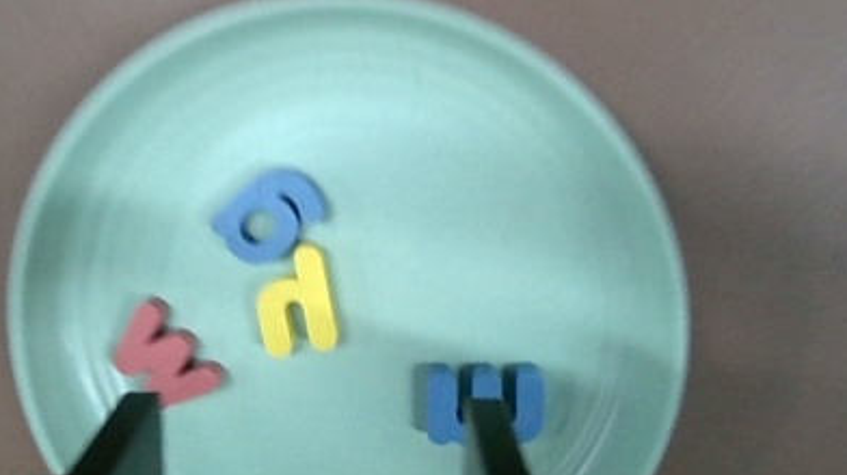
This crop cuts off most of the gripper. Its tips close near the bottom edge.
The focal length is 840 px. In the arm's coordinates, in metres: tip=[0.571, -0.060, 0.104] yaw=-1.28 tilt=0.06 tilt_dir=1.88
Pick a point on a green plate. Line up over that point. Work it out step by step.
Green plate: at (573, 158)
Spot straight below the gripper: (354, 310)
Gap right in the picture ≈ 0.068 m
Gap up in the picture ≈ 0.049 m
Picture right, in the arm's axes = (cos(yaw), sin(yaw)) = (cos(-1.28), sin(-1.28)) = (0.287, -0.958)
Picture up, in the arm's axes = (-sin(yaw), cos(yaw)) = (0.958, 0.287)
Move = gap right × picture right + gap up × picture up = 0.068 × (0.287, -0.958) + 0.049 × (0.958, 0.287) = (0.066, -0.051) m
New position = tip + move = (0.571, -0.060) + (0.066, -0.051) = (0.637, -0.111) m
Length of the move = √(0.066² + (-0.051)²) = 0.083 m
Lined up to begin with (within 0.02 m)? 0.083 ≥ 0.02, so no
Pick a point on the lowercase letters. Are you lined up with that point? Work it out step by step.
Lowercase letters: at (294, 307)
Spot straight below the gripper: (354, 310)
Gap right in the picture ≈ -0.019 m
Gap up in the picture ≈ 0.002 m
Picture right, in the arm's axes = (cos(yaw), sin(yaw)) = (cos(-1.28), sin(-1.28)) = (0.287, -0.958)
Picture up, in the arm's axes = (-sin(yaw), cos(yaw)) = (0.958, 0.287)
Move = gap right × picture right + gap up × picture up = -0.019 × (0.287, -0.958) + 0.002 × (0.958, 0.287) = (-0.004, 0.019) m
New position = tip + move = (0.571, -0.060) + (-0.004, 0.019) = (0.567, -0.041) m
Length of the move = √((-0.004)² + 0.019²) = 0.019 m
Lined up (within 0.02 m)? 0.019 < 0.02, so yes
